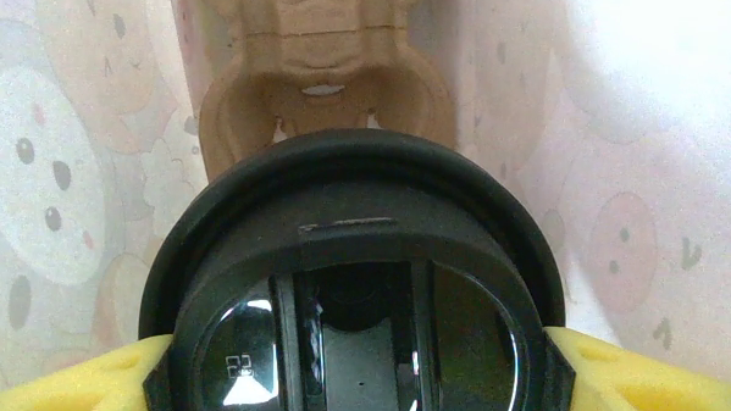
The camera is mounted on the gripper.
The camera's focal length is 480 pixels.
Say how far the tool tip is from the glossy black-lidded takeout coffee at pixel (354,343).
0.5 inches

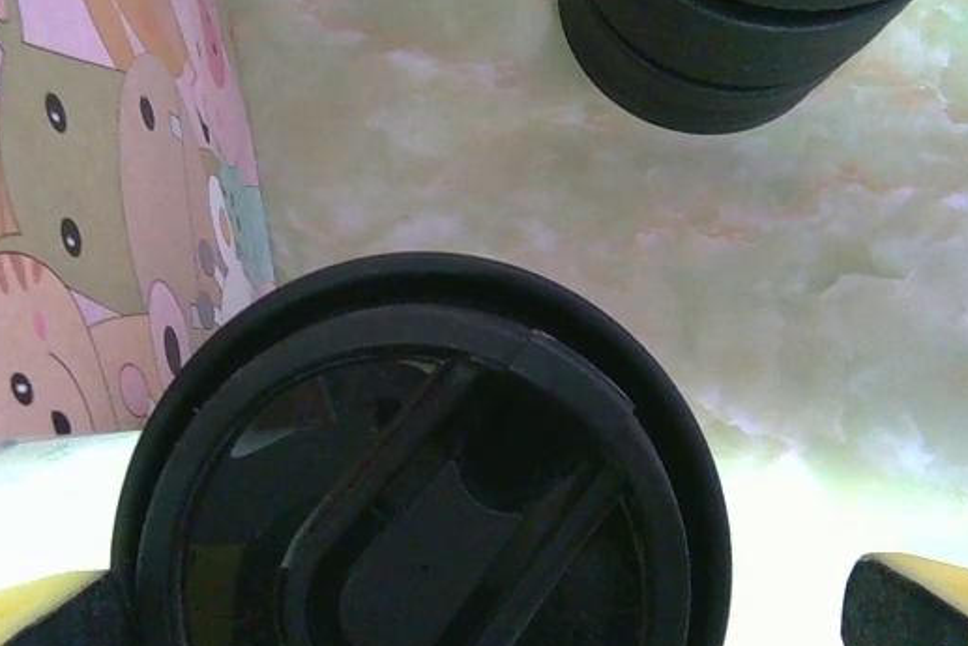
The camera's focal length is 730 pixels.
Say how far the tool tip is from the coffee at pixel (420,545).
0.4 inches

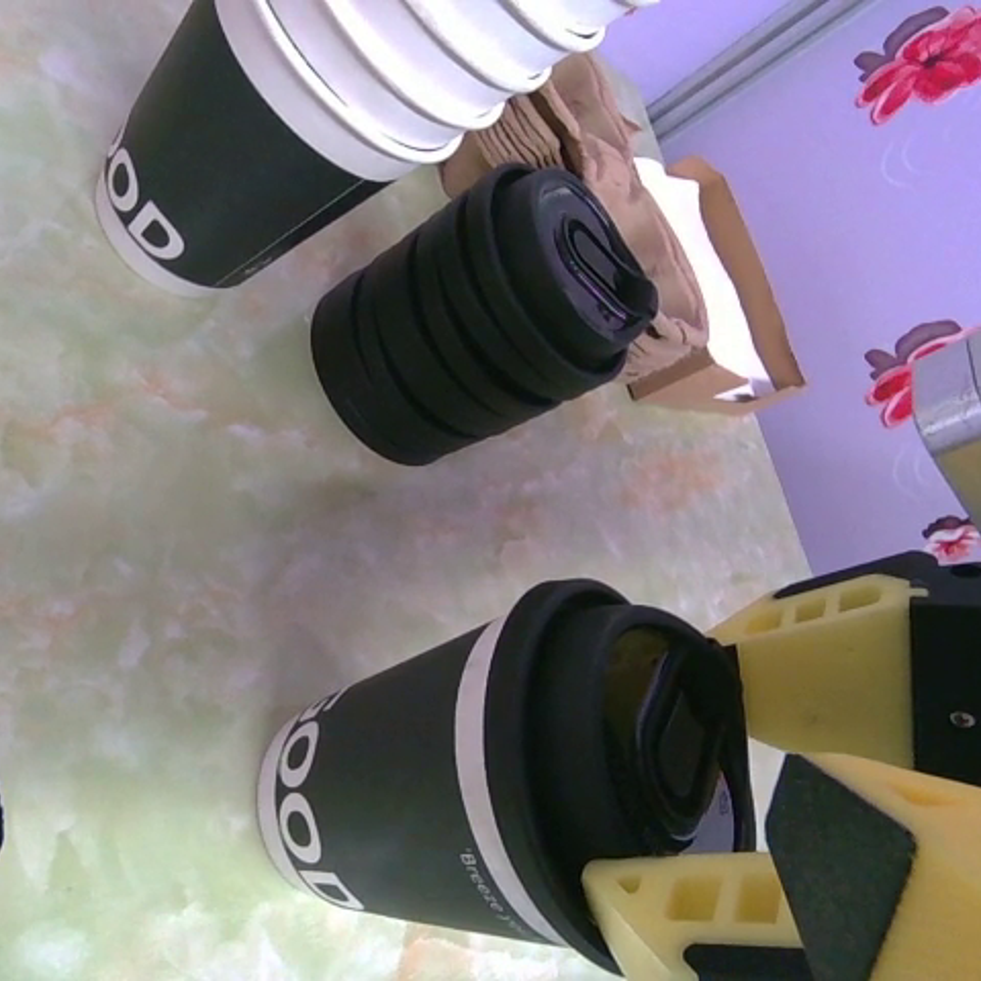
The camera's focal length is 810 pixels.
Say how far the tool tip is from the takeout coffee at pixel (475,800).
3.5 inches

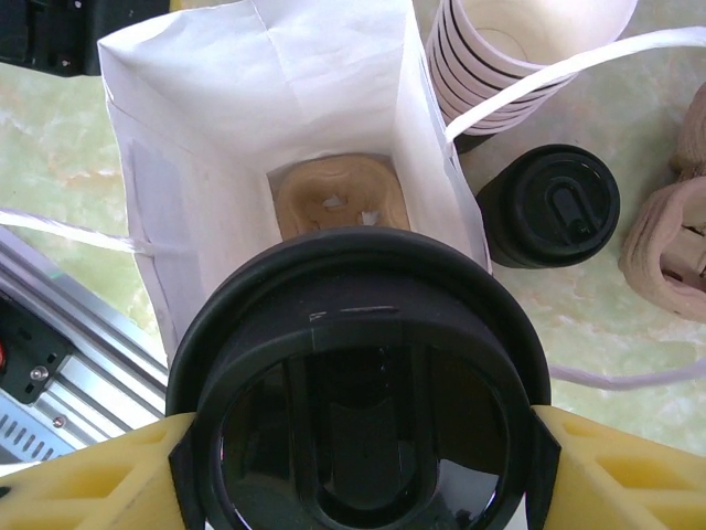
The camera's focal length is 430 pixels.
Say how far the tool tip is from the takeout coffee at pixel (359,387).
0.7 inches

